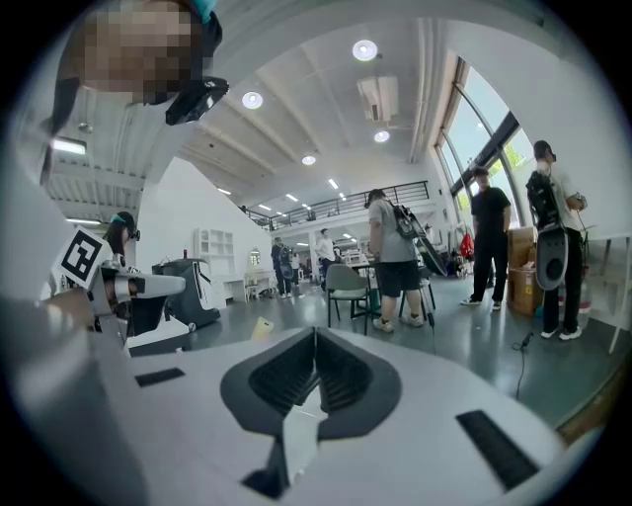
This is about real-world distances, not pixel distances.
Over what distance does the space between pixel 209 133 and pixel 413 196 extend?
27.421ft

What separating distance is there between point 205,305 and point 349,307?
2.309m

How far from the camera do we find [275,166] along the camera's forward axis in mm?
7010

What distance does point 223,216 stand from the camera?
3.563m

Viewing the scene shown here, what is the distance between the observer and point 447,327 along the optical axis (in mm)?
1209

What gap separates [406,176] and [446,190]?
2.113 m

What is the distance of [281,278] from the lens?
415.5cm

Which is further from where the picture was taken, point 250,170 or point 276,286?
point 250,170

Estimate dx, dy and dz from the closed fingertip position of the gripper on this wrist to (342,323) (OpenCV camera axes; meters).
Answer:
(0.316, 0.850, 1.734)

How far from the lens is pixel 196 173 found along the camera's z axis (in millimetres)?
2846

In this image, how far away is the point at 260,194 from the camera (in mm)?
7781

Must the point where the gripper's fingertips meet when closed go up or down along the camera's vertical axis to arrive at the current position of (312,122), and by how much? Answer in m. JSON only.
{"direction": "up", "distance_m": 5.209}

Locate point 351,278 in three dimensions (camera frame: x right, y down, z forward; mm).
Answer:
(327, 235, 1468)

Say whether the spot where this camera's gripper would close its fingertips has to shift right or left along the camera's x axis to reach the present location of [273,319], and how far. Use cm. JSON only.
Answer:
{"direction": "left", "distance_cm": 72.6}

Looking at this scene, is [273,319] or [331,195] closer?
[273,319]

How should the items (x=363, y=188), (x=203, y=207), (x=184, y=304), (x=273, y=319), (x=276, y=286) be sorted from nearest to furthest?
(x=184, y=304), (x=273, y=319), (x=203, y=207), (x=276, y=286), (x=363, y=188)

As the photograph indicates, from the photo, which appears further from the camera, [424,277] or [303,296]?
[303,296]

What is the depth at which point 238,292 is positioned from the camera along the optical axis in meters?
3.518

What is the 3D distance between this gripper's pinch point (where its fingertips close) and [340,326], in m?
1.883

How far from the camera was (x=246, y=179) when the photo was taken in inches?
278.39

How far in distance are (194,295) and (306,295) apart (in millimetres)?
2769

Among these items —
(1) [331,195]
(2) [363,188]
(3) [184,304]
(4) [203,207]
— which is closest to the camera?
(3) [184,304]

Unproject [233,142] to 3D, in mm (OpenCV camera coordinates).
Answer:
(-3492, -4606, 4763)

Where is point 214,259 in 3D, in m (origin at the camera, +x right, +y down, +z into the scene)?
(-2.489, 0.108, 3.146)

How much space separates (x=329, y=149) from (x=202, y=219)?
20.346 feet

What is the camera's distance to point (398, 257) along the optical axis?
138.7 cm

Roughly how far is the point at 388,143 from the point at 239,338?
802.1 cm
